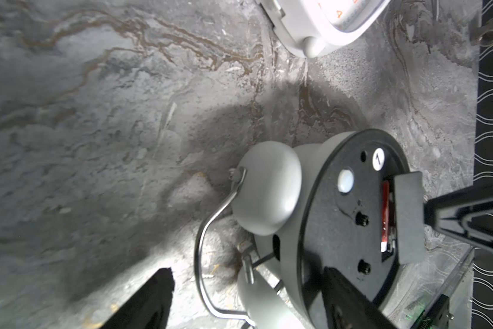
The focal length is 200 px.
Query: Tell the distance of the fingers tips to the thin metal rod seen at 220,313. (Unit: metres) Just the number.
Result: 0.042
